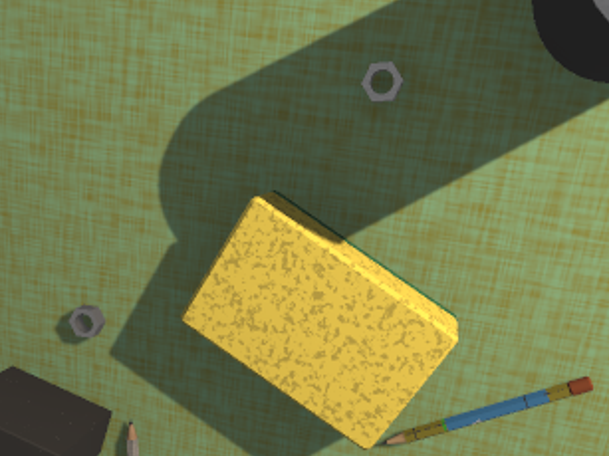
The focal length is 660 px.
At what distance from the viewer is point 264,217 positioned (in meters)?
0.30

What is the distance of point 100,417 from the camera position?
35.9cm

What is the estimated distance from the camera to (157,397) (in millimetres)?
363

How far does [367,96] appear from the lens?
0.32m

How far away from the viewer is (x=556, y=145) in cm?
30.5

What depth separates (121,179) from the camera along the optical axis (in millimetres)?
349
